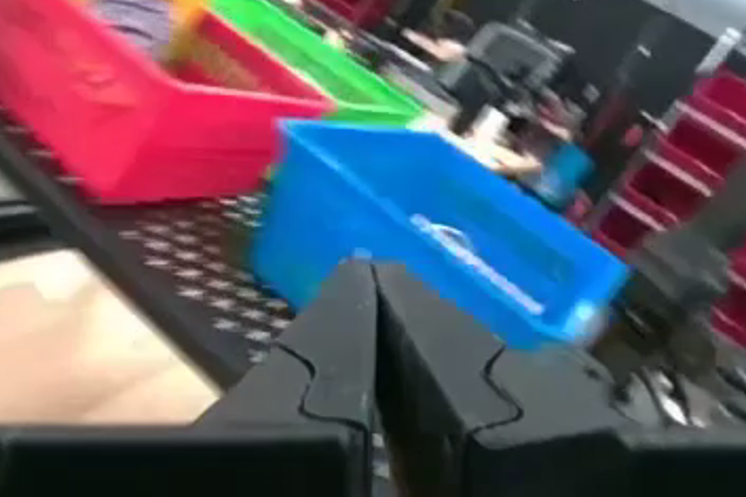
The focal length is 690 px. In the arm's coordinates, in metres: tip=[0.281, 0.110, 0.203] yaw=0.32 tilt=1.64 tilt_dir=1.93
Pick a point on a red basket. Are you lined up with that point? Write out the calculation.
Red basket: pixel (161, 138)
Going straight down, the gripper lands: below the image
Offset right in the image ≈ -0.051 m
Offset up in the image ≈ 0.118 m
Image right, in the arm's axes = (cos(yaw), sin(yaw)) = (cos(0.32), sin(0.32)) = (0.949, 0.315)
Image up, in the arm's axes = (-sin(yaw), cos(yaw)) = (-0.315, 0.949)
Move = offset right * image right + offset up * image up = -0.051 * (0.949, 0.315) + 0.118 * (-0.315, 0.949) = (-0.086, 0.096) m
New position = tip + move = (0.281, 0.110) + (-0.086, 0.096) = (0.195, 0.206) m
Distance to move = sqrt((-0.086)^2 + 0.096^2) = 0.129 m
Lined up (within 0.02 m)? 0.129 >= 0.02, so no
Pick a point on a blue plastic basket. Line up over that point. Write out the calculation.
Blue plastic basket: pixel (508, 244)
Going straight down, the gripper lands: below the image
Offset right in the image ≈ 0.110 m
Offset up in the image ≈ 0.210 m
Image right, in the arm's axes = (cos(yaw), sin(yaw)) = (cos(0.32), sin(0.32)) = (0.949, 0.315)
Image up, in the arm's axes = (-sin(yaw), cos(yaw)) = (-0.315, 0.949)
Move = offset right * image right + offset up * image up = 0.110 * (0.949, 0.315) + 0.210 * (-0.315, 0.949) = (0.038, 0.234) m
New position = tip + move = (0.281, 0.110) + (0.038, 0.234) = (0.319, 0.344) m
Distance to move = sqrt(0.038^2 + 0.234^2) = 0.237 m
Lined up already (within 0.02 m)? 0.237 >= 0.02, so no
